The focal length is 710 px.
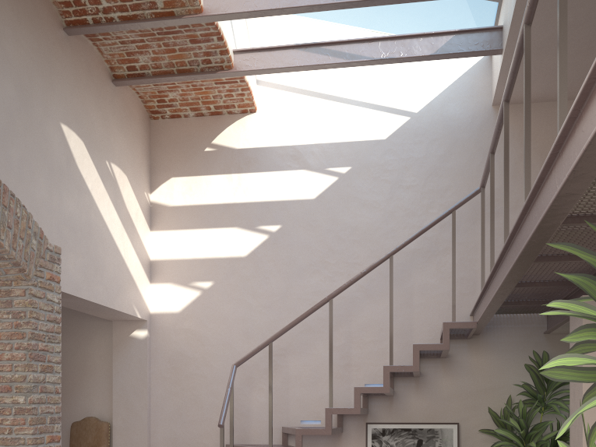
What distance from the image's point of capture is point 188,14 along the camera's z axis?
6.11m

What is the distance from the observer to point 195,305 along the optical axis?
7.42 metres

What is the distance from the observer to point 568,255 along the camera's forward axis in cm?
434

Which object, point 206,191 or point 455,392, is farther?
point 206,191

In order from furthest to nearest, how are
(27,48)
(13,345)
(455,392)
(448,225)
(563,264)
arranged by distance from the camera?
(448,225) → (455,392) → (27,48) → (13,345) → (563,264)

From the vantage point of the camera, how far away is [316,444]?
22.4 feet

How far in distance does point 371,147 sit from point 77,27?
290 centimetres

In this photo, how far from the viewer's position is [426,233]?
7197 mm

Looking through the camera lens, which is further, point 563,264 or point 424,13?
point 424,13

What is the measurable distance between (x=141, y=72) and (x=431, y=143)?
2.83 m

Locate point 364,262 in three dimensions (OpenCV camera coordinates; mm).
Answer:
(664, 391, 7225)

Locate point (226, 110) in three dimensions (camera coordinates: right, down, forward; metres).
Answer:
(-0.74, -1.11, 7.84)

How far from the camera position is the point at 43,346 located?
527cm

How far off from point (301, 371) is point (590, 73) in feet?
17.4

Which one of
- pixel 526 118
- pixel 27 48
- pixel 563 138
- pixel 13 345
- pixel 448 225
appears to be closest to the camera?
pixel 563 138

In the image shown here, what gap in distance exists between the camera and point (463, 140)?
737 cm

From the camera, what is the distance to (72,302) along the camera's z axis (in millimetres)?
6227

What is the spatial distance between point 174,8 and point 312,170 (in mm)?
2143

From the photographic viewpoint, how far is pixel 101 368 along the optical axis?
7.42m

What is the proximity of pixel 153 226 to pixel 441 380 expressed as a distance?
3.41 m

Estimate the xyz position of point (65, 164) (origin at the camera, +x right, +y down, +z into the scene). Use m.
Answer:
(-1.87, -0.45, 6.00)

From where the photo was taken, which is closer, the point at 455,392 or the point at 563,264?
the point at 563,264

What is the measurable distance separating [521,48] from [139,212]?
4.46 meters
